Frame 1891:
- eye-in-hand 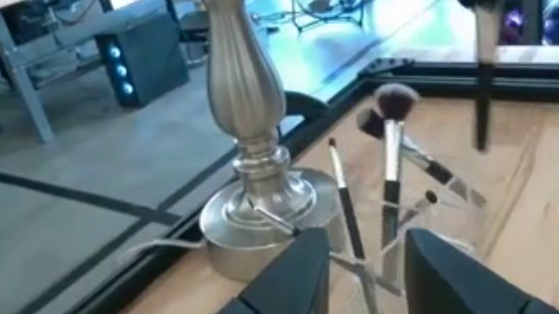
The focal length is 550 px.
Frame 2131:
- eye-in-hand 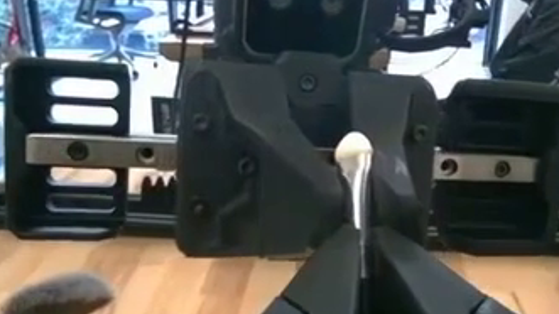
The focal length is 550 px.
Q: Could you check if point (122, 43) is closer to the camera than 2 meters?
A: no
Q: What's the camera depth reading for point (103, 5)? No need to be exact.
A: The camera is 4.4 meters from point (103, 5).
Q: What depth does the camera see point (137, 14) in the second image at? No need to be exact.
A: It's about 4.4 meters away.
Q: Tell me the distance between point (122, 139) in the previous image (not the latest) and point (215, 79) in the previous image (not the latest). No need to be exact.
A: Close to 2.9 meters.
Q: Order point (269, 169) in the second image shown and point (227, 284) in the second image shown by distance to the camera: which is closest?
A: Point (269, 169) in the second image shown sits closer.
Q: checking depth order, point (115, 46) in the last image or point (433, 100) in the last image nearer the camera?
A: Point (433, 100) in the last image, it seems.
